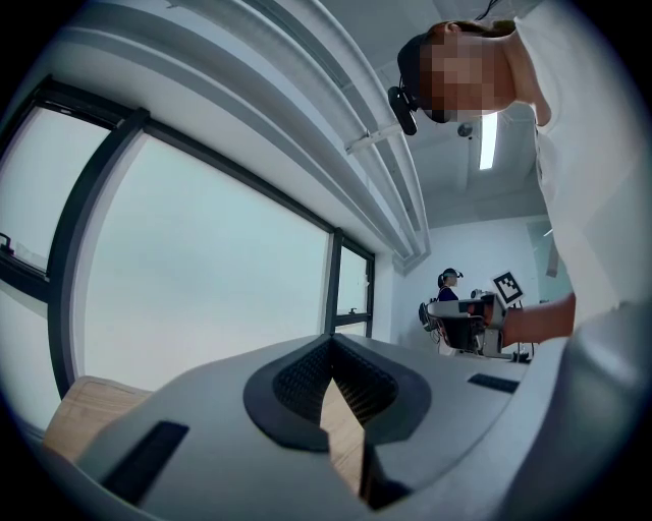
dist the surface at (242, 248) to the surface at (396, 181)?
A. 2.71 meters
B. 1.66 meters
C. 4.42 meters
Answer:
A
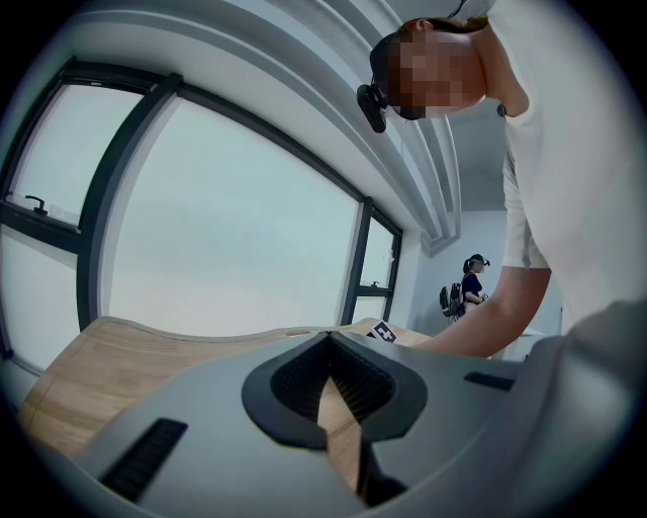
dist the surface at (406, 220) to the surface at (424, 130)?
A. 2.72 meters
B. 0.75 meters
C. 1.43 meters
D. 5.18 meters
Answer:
C
